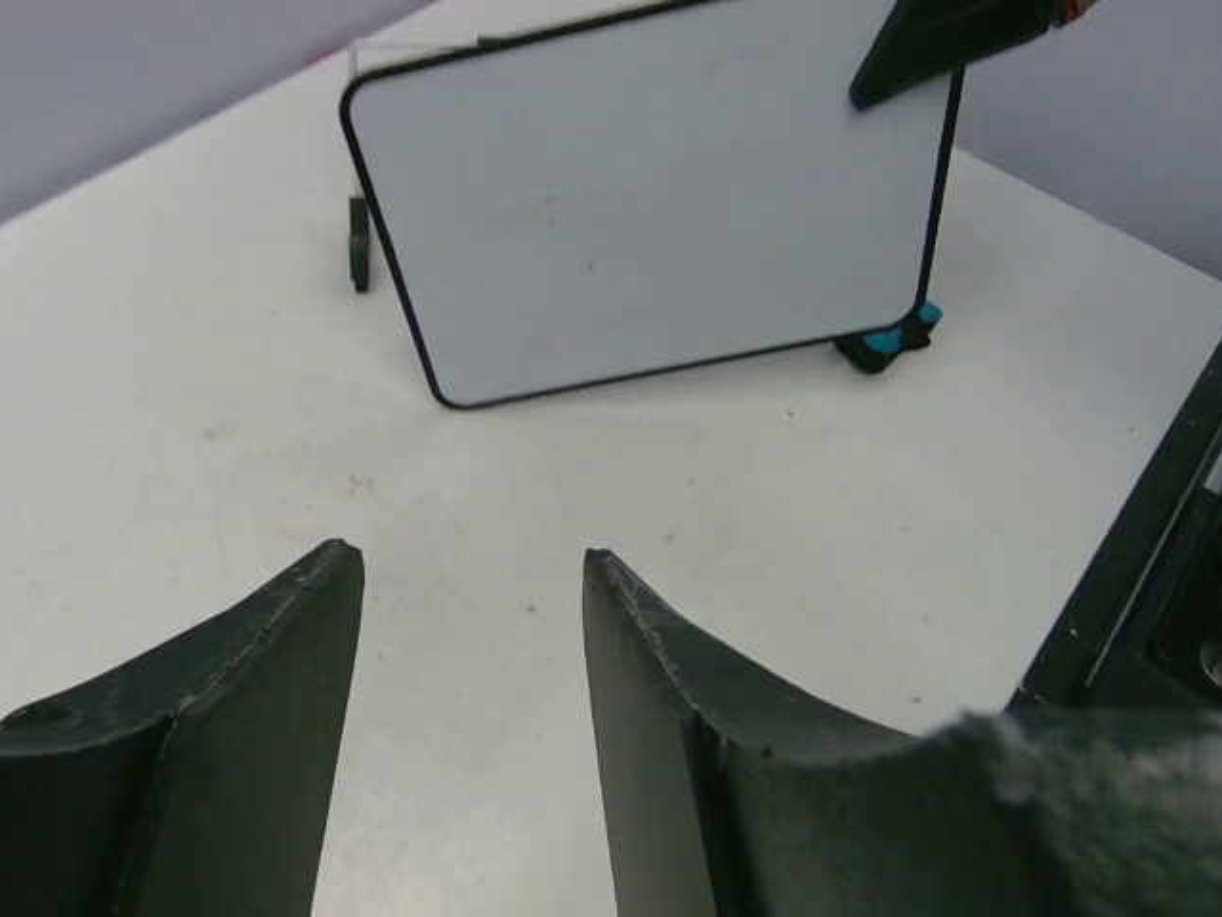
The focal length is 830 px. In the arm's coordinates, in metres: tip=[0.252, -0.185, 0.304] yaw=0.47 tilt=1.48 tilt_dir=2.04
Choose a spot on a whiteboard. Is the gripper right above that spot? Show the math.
Whiteboard: pixel (650, 211)
Where the gripper would land: (450, 850)
Offset right in the image: about 0.093 m
Offset up in the image: about 0.293 m
Image right, in the arm's axes = (cos(yaw), sin(yaw)) = (cos(0.47), sin(0.47)) = (0.892, 0.453)
Image up, in the arm's axes = (-sin(yaw), cos(yaw)) = (-0.453, 0.892)
Move = offset right * image right + offset up * image up = 0.093 * (0.892, 0.453) + 0.293 * (-0.453, 0.892) = (-0.050, 0.303) m
Goal = tip + move = (0.252, -0.185) + (-0.050, 0.303) = (0.202, 0.118) m
Length of the move = sqrt((-0.050)^2 + 0.303^2) = 0.307 m
Lined up (within 0.02 m)? 0.307 >= 0.02, so no
